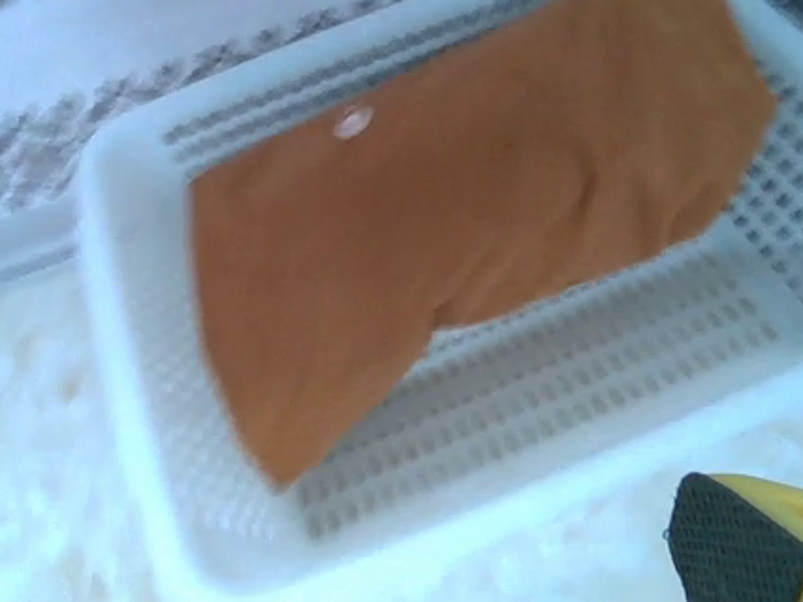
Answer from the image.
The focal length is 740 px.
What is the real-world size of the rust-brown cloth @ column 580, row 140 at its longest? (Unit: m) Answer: 0.275 metres.
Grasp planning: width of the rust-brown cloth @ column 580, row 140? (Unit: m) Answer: 0.124 metres.
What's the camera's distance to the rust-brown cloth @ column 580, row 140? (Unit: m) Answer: 0.323 metres.
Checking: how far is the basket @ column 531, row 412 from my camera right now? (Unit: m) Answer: 0.370 metres.
